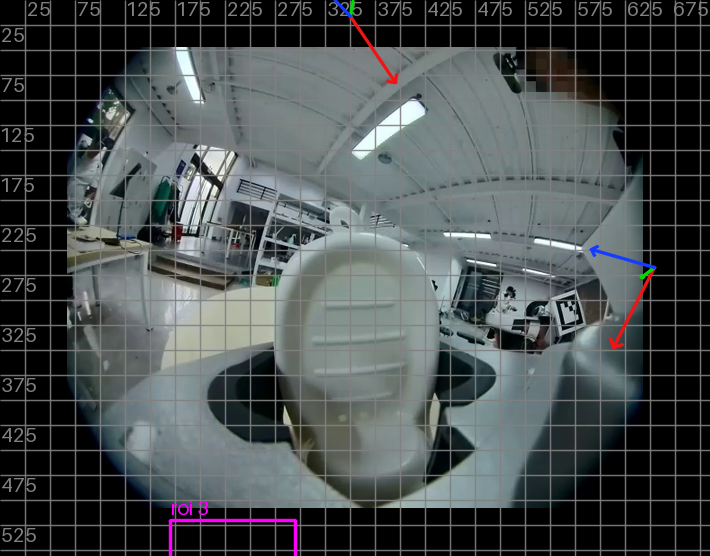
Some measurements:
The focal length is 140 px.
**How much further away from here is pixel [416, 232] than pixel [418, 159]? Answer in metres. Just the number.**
2.71

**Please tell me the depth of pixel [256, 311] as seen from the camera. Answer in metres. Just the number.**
0.44

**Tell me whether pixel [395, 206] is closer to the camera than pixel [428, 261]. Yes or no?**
yes

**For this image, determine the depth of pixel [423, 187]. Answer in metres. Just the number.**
2.22

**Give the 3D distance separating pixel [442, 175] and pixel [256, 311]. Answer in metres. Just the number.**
2.85

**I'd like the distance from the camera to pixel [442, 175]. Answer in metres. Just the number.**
1.72

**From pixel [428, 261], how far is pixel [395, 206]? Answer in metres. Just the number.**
2.82

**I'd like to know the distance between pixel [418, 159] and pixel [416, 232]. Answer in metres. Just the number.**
2.96

